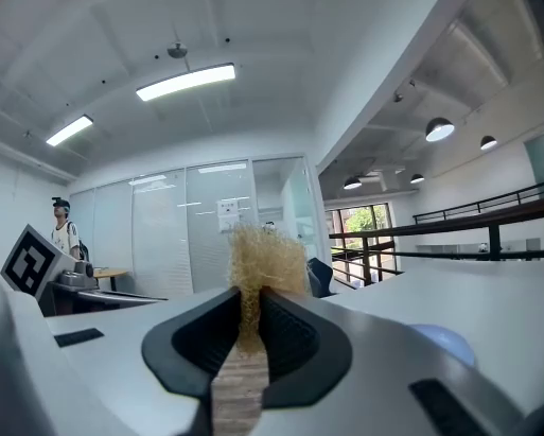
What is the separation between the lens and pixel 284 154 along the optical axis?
2.62m

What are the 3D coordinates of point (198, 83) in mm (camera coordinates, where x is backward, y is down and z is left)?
(-1398, -1584, 824)

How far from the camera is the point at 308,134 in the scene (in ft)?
8.93

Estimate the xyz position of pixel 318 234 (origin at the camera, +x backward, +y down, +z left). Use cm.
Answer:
(-260.6, 28.0, -76.5)

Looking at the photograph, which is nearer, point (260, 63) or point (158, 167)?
point (260, 63)

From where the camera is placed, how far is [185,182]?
2.46 metres

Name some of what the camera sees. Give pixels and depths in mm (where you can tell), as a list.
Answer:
- sponge (262, 264): 110 mm
- plate (441, 342)

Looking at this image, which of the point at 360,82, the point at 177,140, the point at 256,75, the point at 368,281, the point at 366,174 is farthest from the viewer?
the point at 366,174

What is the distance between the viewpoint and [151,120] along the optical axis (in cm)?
242.0

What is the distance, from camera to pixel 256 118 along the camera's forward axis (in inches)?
104.97

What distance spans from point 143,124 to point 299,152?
3.31m

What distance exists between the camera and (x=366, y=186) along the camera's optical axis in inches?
216.80

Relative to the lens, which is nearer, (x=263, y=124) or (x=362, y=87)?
(x=362, y=87)

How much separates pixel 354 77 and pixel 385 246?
6233 millimetres

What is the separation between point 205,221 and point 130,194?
163.2 centimetres

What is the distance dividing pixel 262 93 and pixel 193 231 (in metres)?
2.81

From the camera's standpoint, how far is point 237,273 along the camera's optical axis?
106 millimetres

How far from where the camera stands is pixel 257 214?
8.303 feet
